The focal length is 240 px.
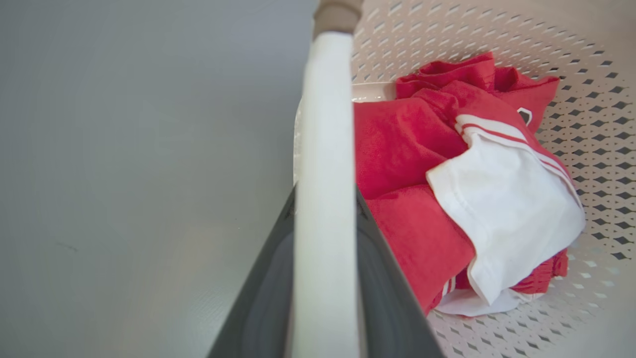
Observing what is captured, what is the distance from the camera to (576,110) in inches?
7.40

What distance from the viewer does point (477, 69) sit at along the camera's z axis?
162 mm

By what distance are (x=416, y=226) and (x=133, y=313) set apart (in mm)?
227

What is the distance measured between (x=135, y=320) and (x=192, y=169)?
130mm

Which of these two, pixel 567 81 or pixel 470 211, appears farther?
pixel 567 81

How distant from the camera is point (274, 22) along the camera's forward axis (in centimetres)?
23.7

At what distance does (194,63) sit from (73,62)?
0.09 metres

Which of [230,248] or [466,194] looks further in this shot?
[230,248]

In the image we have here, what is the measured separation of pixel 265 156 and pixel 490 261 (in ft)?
0.62

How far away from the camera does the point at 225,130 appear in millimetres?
218

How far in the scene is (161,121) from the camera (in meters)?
0.20

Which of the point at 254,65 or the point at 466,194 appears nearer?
the point at 466,194

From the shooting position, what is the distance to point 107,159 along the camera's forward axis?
185 millimetres

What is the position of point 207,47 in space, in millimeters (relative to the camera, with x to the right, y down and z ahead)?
(-98, -111, 215)

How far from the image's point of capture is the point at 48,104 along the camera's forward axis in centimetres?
17.2

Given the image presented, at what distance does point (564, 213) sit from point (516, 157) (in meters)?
0.06

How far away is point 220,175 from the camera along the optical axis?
0.21 metres

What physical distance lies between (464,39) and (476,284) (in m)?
0.16

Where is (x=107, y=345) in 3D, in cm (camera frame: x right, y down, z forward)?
(-16.6, 13.8, 17.8)

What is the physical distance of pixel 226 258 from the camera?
8.46 inches

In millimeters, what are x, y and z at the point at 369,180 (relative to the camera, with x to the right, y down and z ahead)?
(31, 5, 143)
